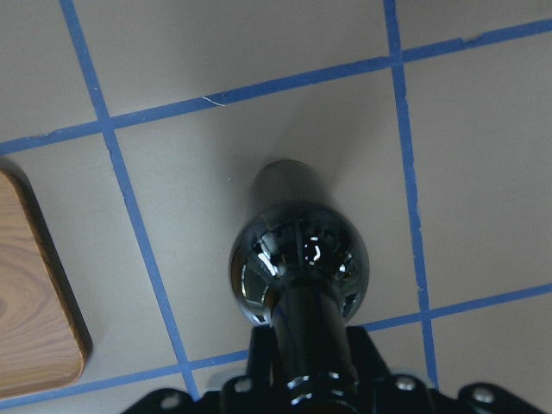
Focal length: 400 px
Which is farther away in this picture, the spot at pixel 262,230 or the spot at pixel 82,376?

the spot at pixel 82,376

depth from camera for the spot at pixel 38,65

~313 millimeters

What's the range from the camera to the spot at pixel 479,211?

~361 millimeters

